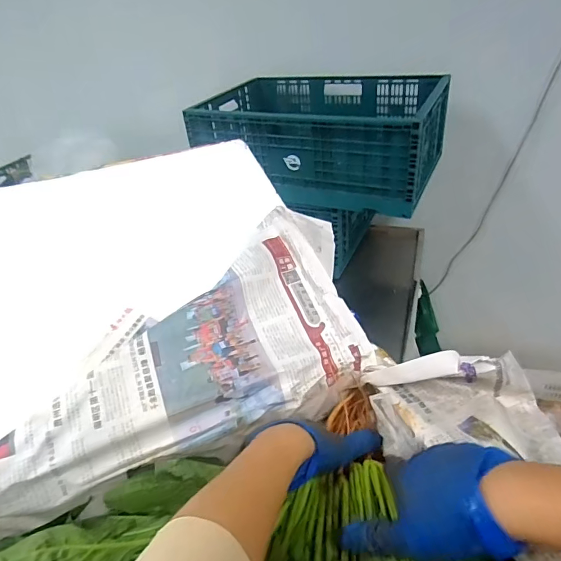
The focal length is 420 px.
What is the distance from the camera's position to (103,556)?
0.345 m

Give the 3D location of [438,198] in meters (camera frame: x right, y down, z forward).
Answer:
(0.607, -0.317, 1.624)

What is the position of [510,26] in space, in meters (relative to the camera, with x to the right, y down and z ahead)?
(0.670, -0.740, 1.231)

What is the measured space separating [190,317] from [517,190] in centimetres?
168.5

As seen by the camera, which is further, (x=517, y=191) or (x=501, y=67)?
(x=517, y=191)

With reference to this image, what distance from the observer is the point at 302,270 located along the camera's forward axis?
53.7 centimetres

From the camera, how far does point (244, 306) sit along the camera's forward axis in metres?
0.509

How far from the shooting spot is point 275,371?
1.477ft

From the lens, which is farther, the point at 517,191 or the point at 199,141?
the point at 517,191

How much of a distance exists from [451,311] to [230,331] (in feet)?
5.910

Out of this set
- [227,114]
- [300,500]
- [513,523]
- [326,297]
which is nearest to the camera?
[513,523]

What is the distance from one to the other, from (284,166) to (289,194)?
3.26 inches

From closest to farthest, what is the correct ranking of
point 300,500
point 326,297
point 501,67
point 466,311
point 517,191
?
1. point 300,500
2. point 326,297
3. point 501,67
4. point 517,191
5. point 466,311

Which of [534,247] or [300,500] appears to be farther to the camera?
[534,247]

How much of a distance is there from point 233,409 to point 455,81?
1.436m

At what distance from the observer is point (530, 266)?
5.628 ft

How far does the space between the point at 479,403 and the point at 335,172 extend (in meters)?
0.713

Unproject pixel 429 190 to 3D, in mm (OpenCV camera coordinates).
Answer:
(579, -348, 1639)

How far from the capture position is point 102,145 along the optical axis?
1481 millimetres

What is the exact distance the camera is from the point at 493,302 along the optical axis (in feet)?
6.069

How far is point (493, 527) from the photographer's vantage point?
0.234 metres

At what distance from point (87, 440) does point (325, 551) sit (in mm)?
234

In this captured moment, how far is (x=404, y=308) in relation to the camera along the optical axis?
1.033 metres
